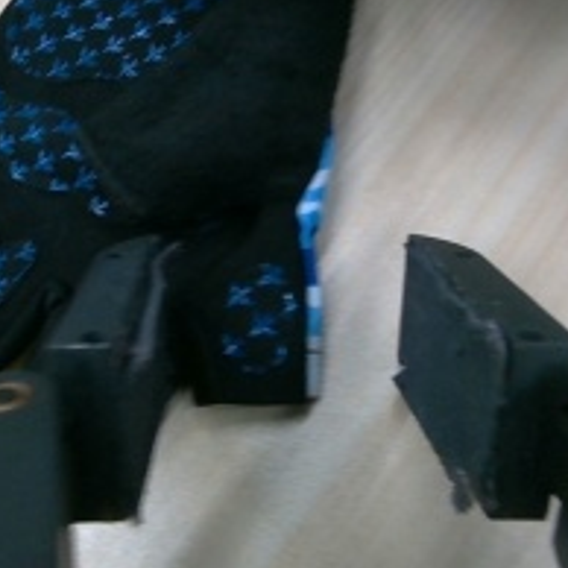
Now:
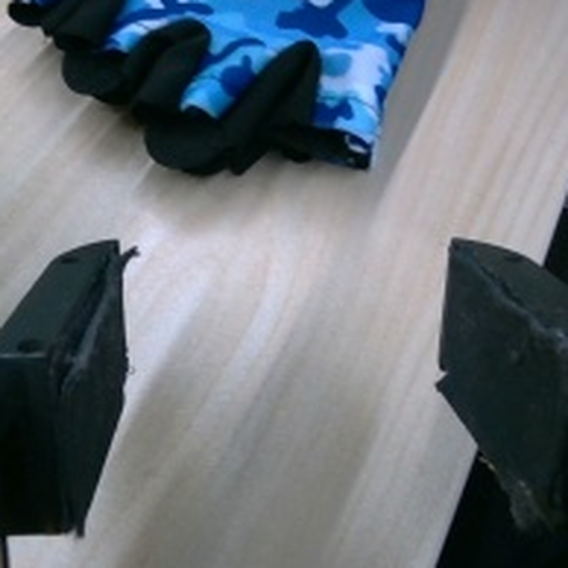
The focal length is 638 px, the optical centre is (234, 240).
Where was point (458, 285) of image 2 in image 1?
on the gripper
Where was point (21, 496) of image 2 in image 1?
on the gripper
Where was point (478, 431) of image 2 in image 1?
on the gripper
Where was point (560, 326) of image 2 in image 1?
on the gripper
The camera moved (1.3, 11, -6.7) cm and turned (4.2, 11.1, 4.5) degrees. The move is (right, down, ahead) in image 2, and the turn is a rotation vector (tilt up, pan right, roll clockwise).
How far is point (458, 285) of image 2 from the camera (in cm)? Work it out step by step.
Match in image 1: it moves with the camera, so can't triangulate
Depth by eye ≈ 9.1 cm
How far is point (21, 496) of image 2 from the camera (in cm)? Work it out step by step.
Match in image 1: it moves with the camera, so can't triangulate
Depth by eye ≈ 6.9 cm
